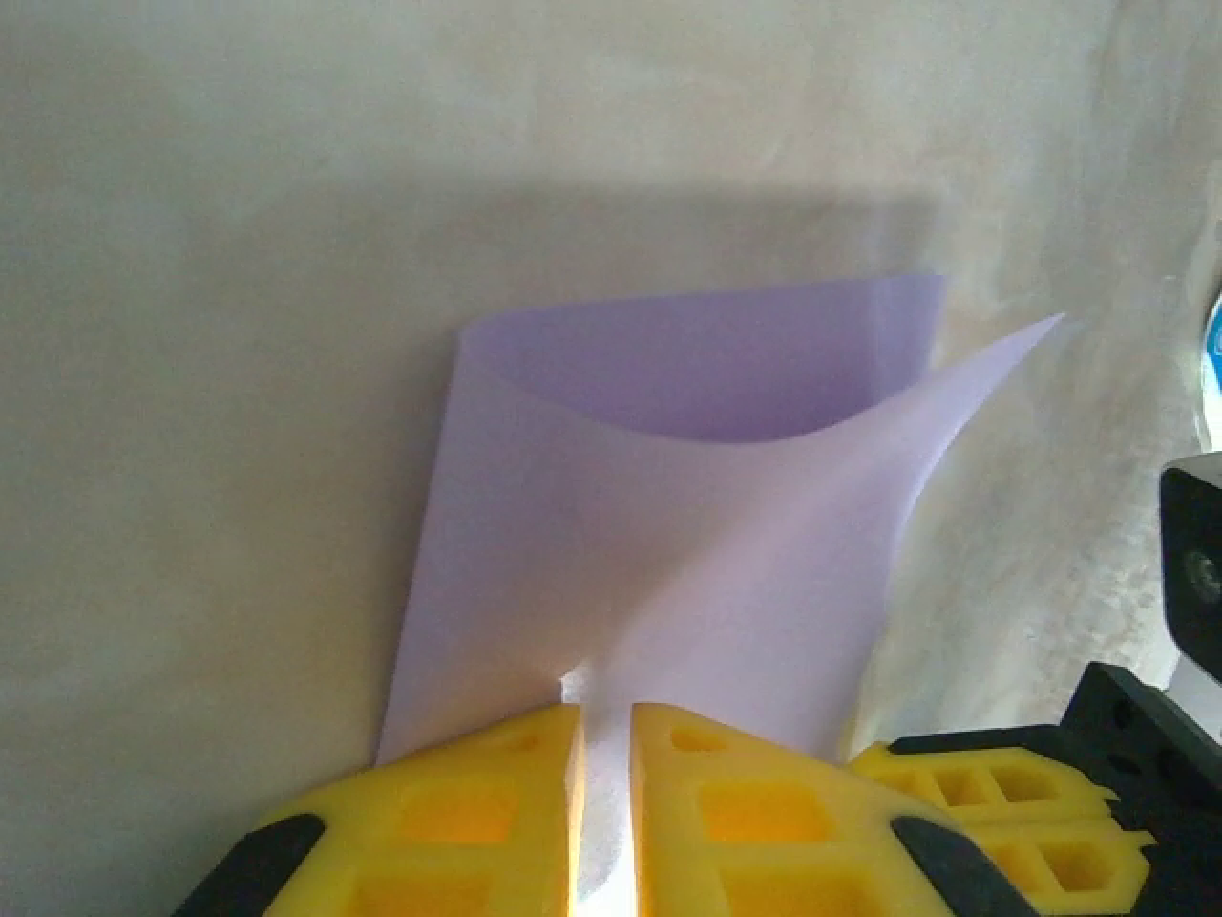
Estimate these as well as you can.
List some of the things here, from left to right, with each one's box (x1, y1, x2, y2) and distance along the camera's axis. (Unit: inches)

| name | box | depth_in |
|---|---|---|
| purple paper sheet | [378, 277, 1056, 890] | 3.8 |
| blue white round object | [1201, 294, 1222, 449] | 10.7 |

